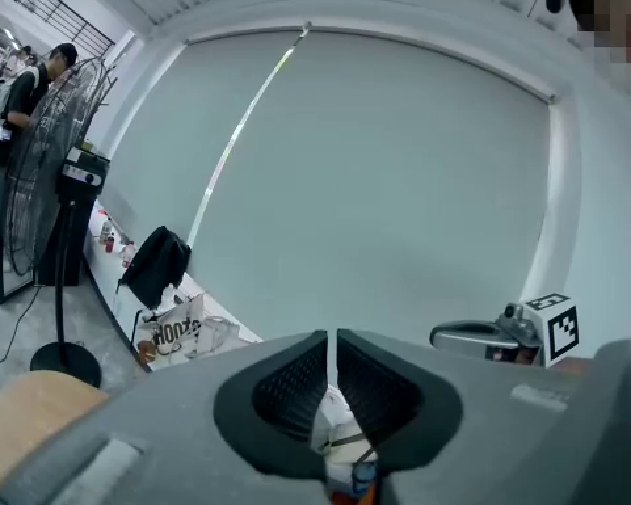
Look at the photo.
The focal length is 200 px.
[request] Estimate the distance that separates the surface at (x=417, y=139) and the surface at (x=202, y=245).
Options: 33 centimetres | 137 centimetres | 67 centimetres | 279 centimetres
[reply] 137 centimetres
[request] Tell me how far into the scene the surface at (x=162, y=261) sits, measured from the camera.
Options: 193 centimetres | 108 centimetres
[reply] 108 centimetres
[request] Quick one: how much further out is the surface at (x=202, y=245) than the surface at (x=417, y=139)?
Options: 80 centimetres | 165 centimetres | 39 centimetres
[reply] 39 centimetres
[request] So which is further, the surface at (x=167, y=223) or the surface at (x=377, y=84)?
Options: the surface at (x=377, y=84) | the surface at (x=167, y=223)
[reply] the surface at (x=167, y=223)
[request] What depth does the camera see the surface at (x=163, y=151) at?
Options: 224 centimetres | 136 centimetres | 82 centimetres
[reply] 136 centimetres
[request] Tell me the distance from the viewpoint to the surface at (x=419, y=156).
Options: 80 centimetres | 34 centimetres | 122 centimetres | 52 centimetres
[reply] 80 centimetres
[request] How far is the surface at (x=162, y=261) from the surface at (x=377, y=84)?
Options: 165 centimetres | 84 centimetres
[reply] 165 centimetres
